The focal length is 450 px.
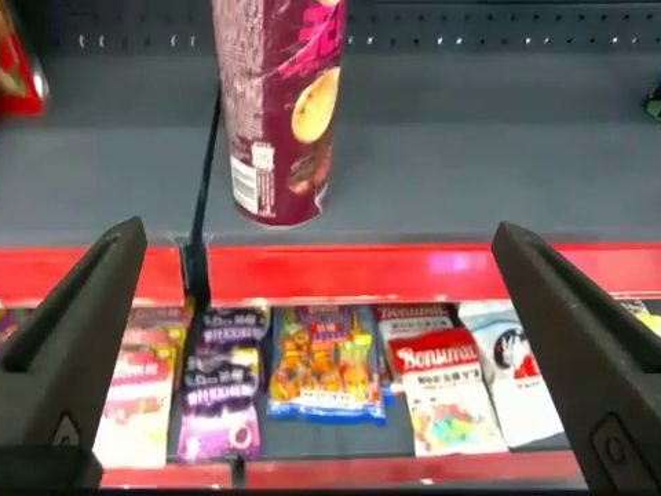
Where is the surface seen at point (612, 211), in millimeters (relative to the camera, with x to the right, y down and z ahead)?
(201, -26, 342)

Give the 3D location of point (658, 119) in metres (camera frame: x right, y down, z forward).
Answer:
(0.293, -0.116, 0.432)

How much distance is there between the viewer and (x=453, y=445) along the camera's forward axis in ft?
2.079

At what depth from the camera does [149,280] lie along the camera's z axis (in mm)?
277

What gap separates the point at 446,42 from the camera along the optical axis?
49.0 cm

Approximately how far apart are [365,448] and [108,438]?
34.1 centimetres

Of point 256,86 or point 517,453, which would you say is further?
point 517,453

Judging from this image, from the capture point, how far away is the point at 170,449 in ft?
1.869

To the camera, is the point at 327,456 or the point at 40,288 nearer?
the point at 40,288

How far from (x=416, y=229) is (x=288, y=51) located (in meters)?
0.145

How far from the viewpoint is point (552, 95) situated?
0.450 metres

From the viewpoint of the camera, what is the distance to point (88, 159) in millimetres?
336

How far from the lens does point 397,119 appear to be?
40.4 centimetres

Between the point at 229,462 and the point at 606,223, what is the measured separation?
0.504 metres

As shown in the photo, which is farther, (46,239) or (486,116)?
(486,116)

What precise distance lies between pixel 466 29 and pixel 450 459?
0.541m

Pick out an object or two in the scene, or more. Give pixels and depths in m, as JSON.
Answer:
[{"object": "maroon can", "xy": [278, 110], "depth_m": 0.235}]

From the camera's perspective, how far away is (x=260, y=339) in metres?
0.661
